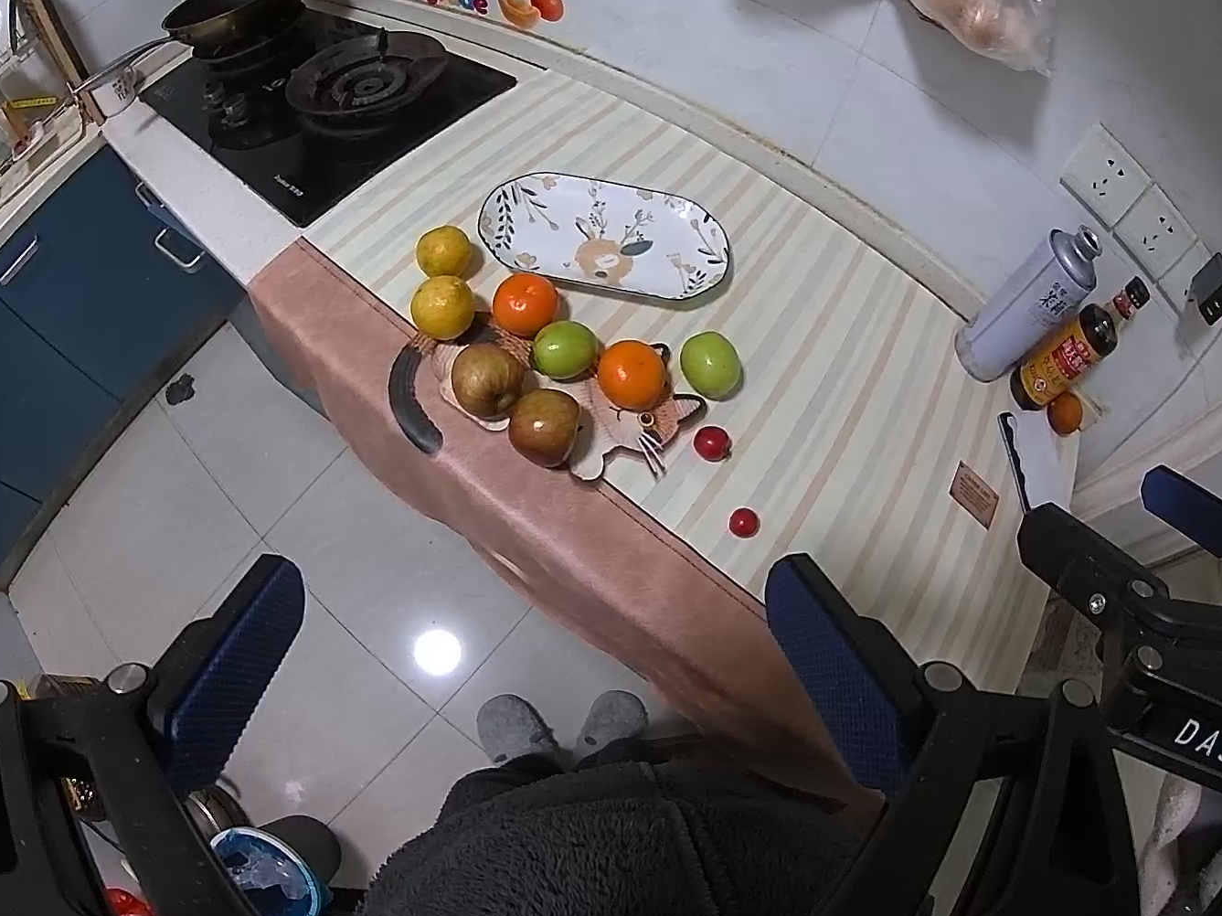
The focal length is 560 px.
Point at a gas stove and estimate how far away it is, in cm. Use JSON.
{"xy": [338, 107], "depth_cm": 70.7}
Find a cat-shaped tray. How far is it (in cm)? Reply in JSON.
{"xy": [621, 425], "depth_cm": 52.1}
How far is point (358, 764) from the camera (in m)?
1.01
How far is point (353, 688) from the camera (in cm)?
109.1
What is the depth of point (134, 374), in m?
1.28
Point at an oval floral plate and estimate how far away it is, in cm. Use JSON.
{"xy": [603, 237], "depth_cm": 61.4}
